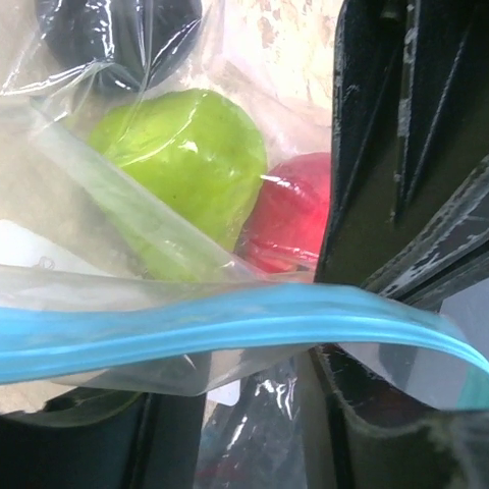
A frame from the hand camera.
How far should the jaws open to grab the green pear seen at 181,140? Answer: My estimate is 0.062 meters.
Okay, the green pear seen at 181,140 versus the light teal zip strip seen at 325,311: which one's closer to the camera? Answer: The light teal zip strip, by the look of it.
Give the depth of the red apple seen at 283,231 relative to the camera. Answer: The red apple seen at 283,231 sits about 0.185 meters away.
